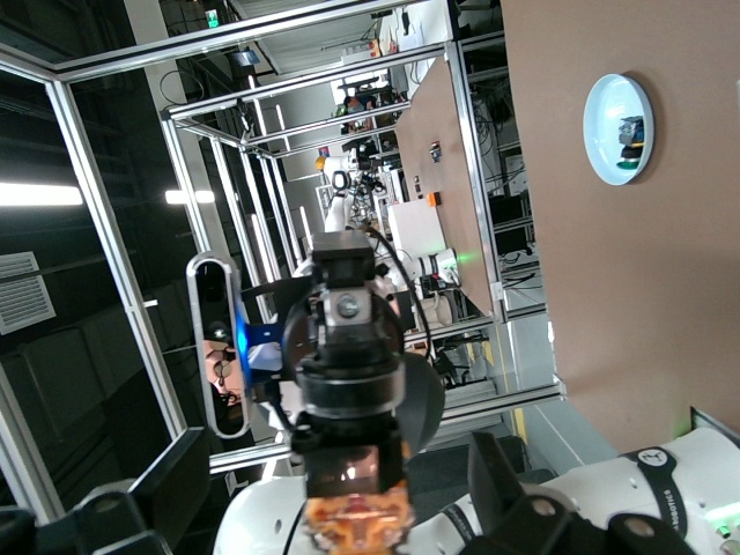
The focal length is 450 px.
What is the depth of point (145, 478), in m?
0.117
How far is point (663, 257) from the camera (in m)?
0.735
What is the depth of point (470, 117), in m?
1.805
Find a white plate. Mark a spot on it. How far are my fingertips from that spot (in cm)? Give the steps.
Where the fingertips would meet: pixel (343, 442), depth ≈ 16.4 cm
White plate: pixel (618, 97), depth ≈ 73.4 cm
Forward = object depth - fingertip depth = 73.4 - 16.4 = 57.0 cm
Right of the fingertips ≈ 41.6 cm
Down from the fingertips ≈ -36.1 cm
Total distance = √(forward² + right² + down²) = √(57.0² + 41.6² + (-36.1)²) = 79.3 cm
